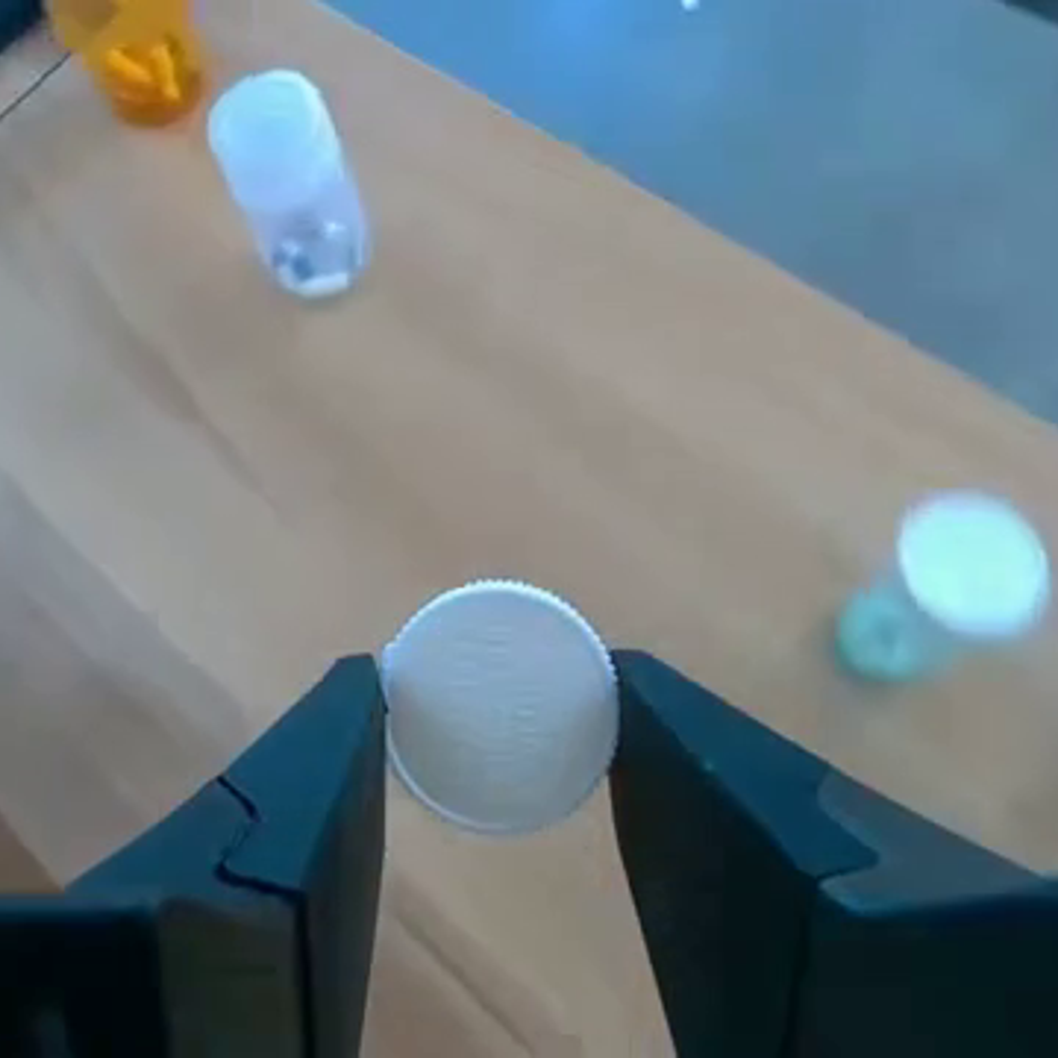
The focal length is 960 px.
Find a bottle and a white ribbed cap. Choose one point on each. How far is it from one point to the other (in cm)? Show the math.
Bottle: at (130, 54), depth ≈ 30.3 cm
White ribbed cap: at (271, 127), depth ≈ 24.3 cm
Difference across the image ≈ 7.4 cm
Depth difference = 30.3 - 24.3 = 6.0 cm
Distance = √(difference across the image² + depth difference²) = √(7.4² + 6.0²) = 9.5 cm
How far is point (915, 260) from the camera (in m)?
1.271
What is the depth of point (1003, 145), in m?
1.307
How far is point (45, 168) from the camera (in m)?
0.326
